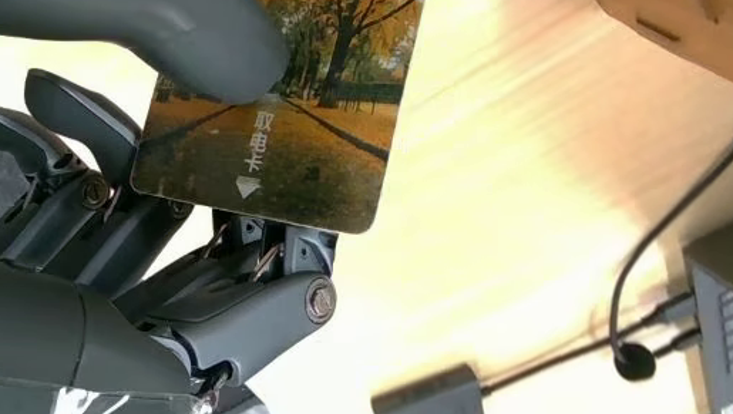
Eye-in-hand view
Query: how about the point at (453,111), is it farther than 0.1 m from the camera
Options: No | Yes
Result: Yes
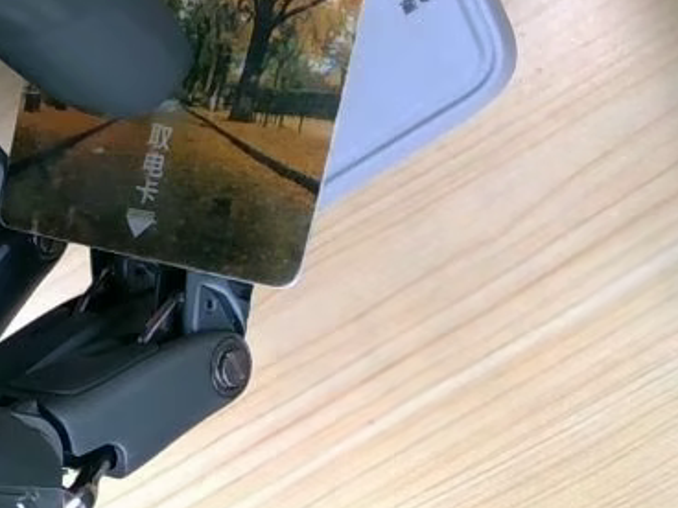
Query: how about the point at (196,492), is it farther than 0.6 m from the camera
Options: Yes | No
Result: No
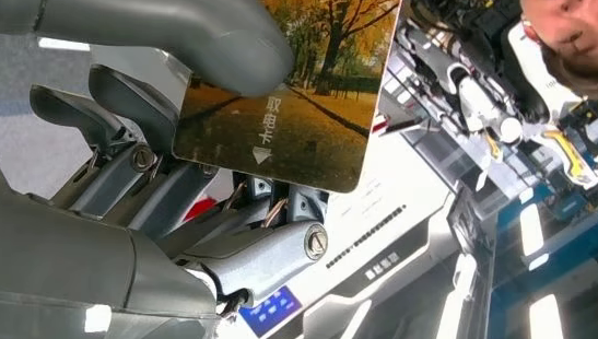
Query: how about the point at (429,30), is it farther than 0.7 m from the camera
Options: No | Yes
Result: Yes
